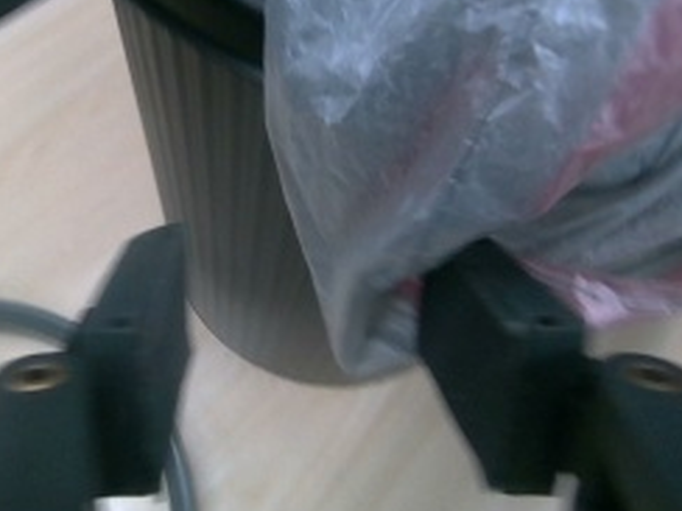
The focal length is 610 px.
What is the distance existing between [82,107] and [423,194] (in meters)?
0.380

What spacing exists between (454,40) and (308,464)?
0.949 feet

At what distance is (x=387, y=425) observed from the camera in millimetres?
346

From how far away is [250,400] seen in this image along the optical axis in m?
0.334

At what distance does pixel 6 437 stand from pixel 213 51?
0.079 meters

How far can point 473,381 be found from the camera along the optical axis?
0.086m

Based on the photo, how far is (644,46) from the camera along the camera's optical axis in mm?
73

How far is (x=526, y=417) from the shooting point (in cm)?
7.9

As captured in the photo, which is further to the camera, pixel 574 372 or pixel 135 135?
pixel 135 135

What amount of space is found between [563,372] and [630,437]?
0.53 inches

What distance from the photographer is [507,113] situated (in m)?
0.075

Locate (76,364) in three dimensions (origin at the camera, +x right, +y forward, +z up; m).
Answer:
(-0.032, 0.070, -0.013)

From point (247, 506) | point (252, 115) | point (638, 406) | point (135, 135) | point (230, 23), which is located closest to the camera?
point (638, 406)

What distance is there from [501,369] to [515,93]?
3.3cm

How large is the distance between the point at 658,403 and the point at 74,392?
62mm

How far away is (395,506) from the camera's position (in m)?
0.329

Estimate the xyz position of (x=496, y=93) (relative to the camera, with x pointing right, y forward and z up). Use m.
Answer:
(0.018, 0.074, 0.019)

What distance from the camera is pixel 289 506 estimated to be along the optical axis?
0.316 m

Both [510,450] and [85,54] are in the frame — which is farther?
[85,54]

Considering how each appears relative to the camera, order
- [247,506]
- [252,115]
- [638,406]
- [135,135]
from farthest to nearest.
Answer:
[135,135] > [247,506] > [252,115] > [638,406]

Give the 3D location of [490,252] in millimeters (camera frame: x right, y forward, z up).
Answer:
(22, 94, 1)

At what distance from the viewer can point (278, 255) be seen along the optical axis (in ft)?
0.670

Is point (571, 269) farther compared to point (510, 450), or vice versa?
point (571, 269)
